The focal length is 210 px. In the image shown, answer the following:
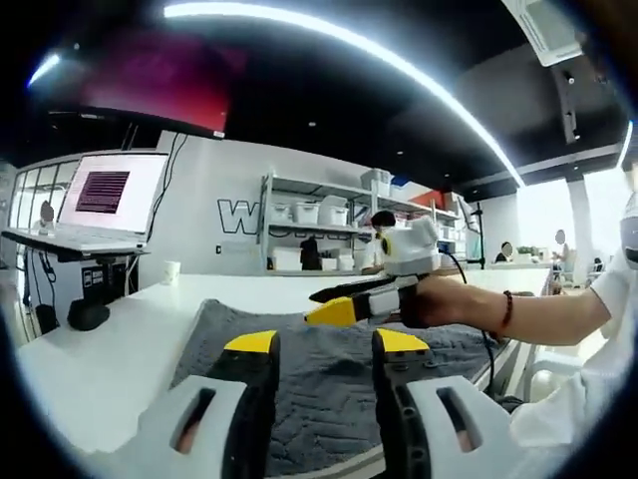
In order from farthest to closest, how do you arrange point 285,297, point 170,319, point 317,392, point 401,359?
point 285,297 > point 170,319 > point 317,392 > point 401,359

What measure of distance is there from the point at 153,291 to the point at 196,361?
0.41 m

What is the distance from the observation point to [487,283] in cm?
53.6

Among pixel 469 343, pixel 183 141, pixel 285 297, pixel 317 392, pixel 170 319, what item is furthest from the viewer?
pixel 183 141

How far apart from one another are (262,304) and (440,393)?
1.364 ft

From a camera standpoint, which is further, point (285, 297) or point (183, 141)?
point (183, 141)

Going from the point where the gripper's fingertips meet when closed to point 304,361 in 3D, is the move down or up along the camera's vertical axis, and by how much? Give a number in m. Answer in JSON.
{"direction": "down", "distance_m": 0.077}

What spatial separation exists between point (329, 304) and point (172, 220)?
2476 millimetres

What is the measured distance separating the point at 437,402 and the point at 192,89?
0.67m

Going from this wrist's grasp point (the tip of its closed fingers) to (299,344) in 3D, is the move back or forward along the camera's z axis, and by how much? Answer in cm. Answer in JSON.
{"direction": "forward", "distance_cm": 11.1}

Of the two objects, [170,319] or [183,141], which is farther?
[183,141]

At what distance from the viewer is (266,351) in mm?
86

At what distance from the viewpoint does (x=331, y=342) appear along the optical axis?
0.24 metres

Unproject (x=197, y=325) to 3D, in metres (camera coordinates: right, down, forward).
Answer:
(-0.185, 0.129, 0.254)

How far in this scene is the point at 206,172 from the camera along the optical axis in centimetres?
221.8

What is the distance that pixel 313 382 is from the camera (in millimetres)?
152

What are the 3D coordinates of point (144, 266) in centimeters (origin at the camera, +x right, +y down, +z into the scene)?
(-200.9, 31.4, 172.4)

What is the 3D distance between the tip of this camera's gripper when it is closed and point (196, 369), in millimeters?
139

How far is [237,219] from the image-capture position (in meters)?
2.37

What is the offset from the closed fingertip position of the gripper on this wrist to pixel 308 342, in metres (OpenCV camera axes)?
(-0.015, 0.079, 0.117)

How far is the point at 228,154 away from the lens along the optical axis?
2378 mm

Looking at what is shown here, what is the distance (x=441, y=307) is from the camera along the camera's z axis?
0.22m

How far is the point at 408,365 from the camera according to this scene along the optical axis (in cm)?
7.0

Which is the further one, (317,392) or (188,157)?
(188,157)

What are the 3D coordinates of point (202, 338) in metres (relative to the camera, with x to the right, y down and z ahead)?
(-0.153, 0.128, 0.217)

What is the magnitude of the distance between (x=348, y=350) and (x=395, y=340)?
15.0cm

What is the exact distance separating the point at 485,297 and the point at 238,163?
9.164ft
